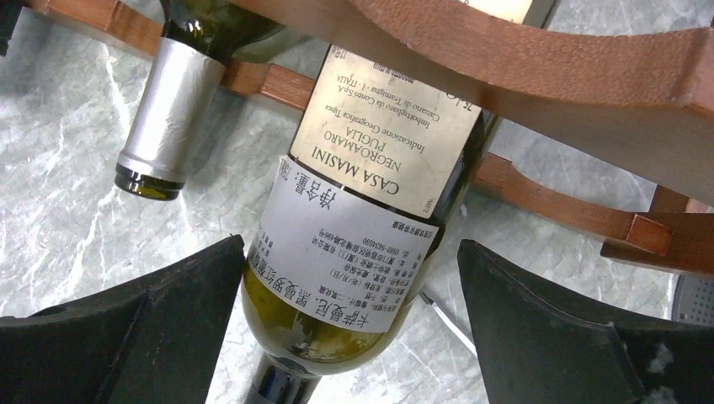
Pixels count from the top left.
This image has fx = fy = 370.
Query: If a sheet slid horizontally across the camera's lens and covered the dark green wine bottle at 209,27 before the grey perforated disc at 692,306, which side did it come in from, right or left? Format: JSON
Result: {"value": "left"}
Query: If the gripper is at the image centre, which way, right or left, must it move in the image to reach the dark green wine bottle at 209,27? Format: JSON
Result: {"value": "left"}
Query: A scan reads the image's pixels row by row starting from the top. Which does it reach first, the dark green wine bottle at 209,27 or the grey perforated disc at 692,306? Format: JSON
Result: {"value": "the dark green wine bottle"}
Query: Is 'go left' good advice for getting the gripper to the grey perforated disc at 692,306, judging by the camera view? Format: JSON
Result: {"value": "no"}
